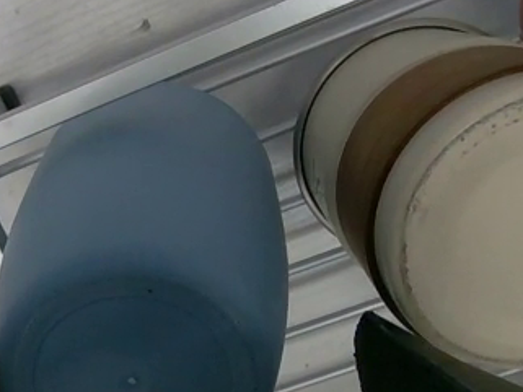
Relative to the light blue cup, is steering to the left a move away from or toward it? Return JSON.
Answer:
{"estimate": "toward"}
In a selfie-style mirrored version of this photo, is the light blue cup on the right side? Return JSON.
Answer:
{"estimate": "yes"}
